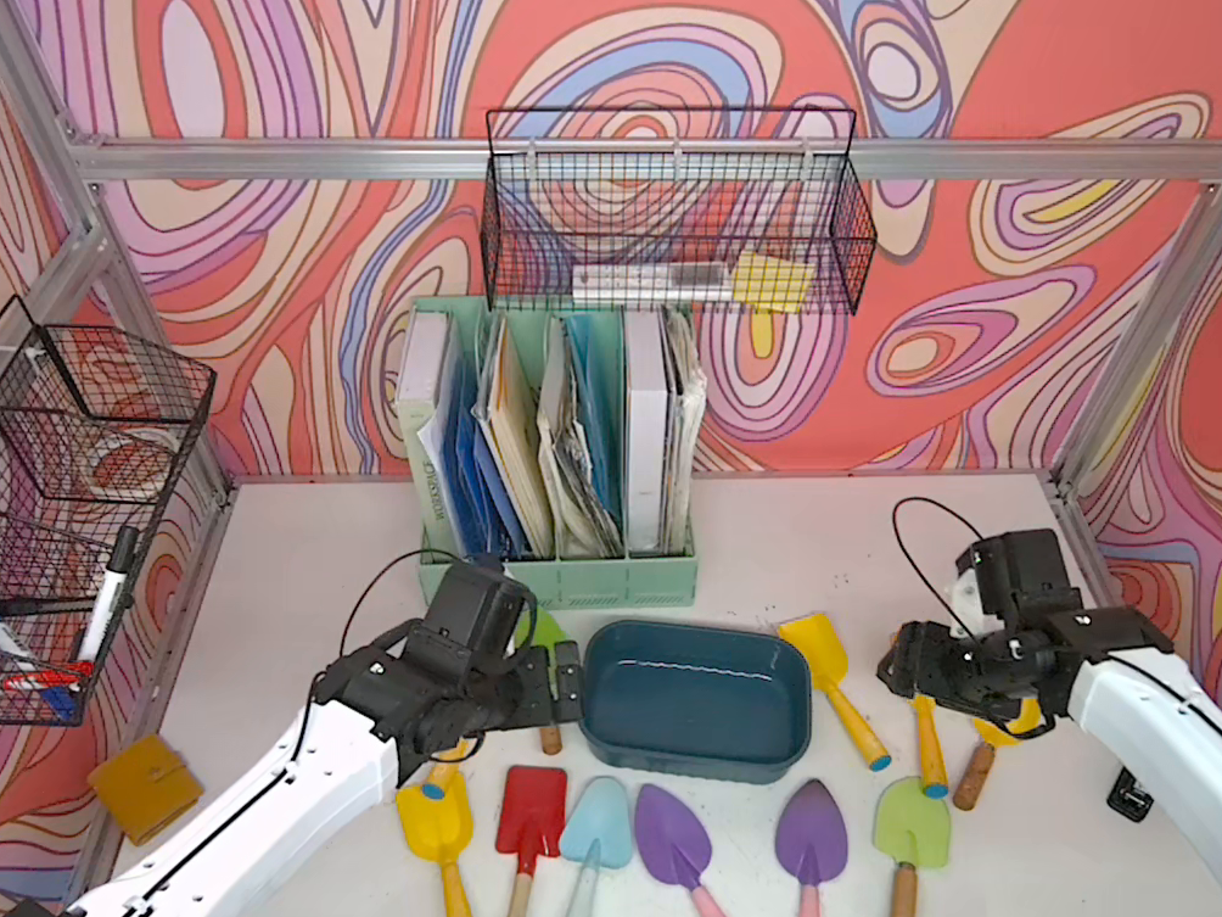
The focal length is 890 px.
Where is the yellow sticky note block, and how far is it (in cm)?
(149, 786), 94.0 cm
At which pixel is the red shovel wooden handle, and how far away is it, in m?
(530, 800), 0.928 m
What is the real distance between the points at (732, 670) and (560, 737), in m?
0.214
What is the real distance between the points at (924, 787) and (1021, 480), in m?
0.530
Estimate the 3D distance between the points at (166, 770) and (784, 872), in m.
0.648
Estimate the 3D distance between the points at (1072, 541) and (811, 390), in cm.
40.1
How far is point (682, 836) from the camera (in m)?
0.907
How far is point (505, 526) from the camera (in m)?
1.027
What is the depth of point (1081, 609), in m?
0.624
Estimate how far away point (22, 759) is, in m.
0.864
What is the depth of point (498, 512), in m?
1.008
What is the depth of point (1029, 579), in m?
0.671
